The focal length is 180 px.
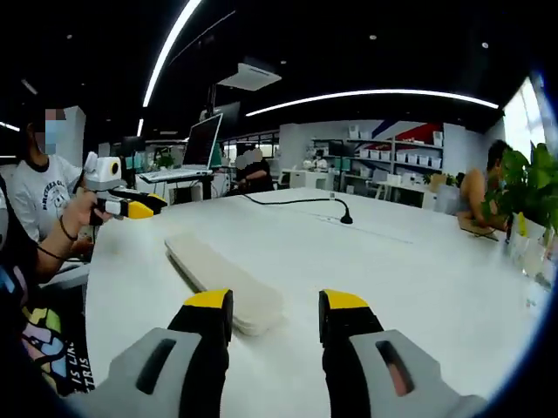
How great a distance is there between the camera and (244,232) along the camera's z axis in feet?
1.325

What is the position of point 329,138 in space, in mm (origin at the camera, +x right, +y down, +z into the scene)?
(1533, -2068, 4991)

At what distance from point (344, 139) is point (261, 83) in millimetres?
2911

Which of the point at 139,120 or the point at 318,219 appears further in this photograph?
the point at 139,120

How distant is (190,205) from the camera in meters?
0.639

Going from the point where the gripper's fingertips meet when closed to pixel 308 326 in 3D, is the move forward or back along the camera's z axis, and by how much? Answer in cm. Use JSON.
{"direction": "forward", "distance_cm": 2.9}

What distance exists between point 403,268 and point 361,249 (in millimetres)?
99

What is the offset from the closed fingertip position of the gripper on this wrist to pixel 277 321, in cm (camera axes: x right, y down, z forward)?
(-1.1, 6.3, 3.7)

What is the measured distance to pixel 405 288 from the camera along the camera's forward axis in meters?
0.199

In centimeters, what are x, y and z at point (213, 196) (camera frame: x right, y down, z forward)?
(-75.0, -13.8, 206.7)

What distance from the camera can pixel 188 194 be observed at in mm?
2127

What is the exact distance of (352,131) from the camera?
175.91 inches

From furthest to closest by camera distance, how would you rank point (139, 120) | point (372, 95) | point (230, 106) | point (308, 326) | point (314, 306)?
point (139, 120), point (372, 95), point (230, 106), point (314, 306), point (308, 326)

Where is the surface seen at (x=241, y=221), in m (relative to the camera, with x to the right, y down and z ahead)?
(-0.096, 0.036, 0.482)

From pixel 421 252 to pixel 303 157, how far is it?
5.501 meters

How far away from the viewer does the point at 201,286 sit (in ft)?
0.610

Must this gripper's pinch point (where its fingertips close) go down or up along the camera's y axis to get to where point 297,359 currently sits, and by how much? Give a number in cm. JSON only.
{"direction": "down", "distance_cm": 7.5}

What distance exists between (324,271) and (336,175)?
13.709 feet

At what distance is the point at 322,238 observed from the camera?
39.2cm

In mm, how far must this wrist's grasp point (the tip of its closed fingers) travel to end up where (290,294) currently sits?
97

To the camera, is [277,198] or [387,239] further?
[277,198]

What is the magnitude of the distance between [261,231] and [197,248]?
18.1 centimetres

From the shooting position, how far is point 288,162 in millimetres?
5725

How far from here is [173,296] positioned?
18.0 centimetres

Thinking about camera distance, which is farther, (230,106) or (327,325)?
(230,106)

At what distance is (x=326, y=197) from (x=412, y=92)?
3.292m

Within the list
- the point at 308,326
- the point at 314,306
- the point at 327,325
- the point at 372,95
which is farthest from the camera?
the point at 372,95
